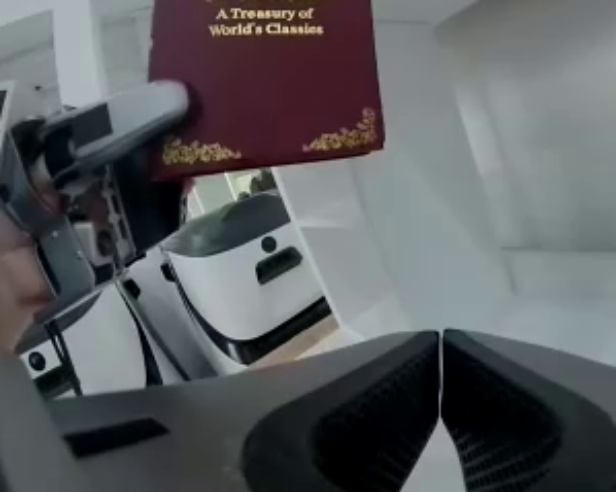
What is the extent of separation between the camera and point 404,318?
40.2 centimetres

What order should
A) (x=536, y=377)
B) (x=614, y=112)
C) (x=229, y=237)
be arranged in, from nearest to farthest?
(x=536, y=377), (x=614, y=112), (x=229, y=237)

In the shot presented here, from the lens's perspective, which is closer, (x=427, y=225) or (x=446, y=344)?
(x=446, y=344)

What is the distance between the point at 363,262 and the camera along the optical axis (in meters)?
0.68

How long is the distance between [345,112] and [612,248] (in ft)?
1.52

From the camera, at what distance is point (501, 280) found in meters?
0.47

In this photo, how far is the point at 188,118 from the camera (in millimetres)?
195

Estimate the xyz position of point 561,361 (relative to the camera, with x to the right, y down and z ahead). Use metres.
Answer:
(0.067, 0.038, 0.068)

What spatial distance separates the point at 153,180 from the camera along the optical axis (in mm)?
208

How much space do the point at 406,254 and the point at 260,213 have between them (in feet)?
2.57

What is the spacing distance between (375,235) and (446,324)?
18.2 cm

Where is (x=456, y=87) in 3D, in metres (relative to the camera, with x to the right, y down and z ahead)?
(0.256, -0.292, 0.476)

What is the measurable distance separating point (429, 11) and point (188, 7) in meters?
0.34

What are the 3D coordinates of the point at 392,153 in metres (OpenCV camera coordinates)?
(0.102, -0.117, 0.376)

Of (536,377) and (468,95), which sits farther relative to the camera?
(468,95)

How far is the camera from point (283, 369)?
0.10m

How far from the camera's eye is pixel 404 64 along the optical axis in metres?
0.37

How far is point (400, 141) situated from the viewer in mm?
379

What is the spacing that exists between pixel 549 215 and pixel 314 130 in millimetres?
454

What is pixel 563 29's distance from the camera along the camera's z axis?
255 mm

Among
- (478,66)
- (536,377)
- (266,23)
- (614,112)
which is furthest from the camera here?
(478,66)

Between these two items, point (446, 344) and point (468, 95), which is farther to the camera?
point (468, 95)

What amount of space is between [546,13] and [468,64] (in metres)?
0.17
